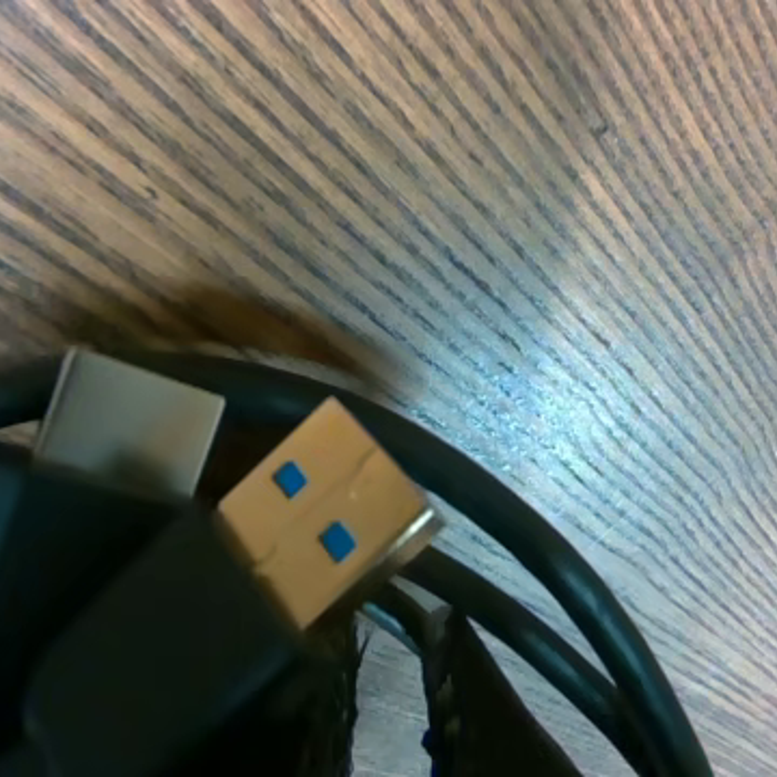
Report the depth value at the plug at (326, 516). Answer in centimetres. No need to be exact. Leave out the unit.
7
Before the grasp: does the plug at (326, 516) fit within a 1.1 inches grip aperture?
Yes
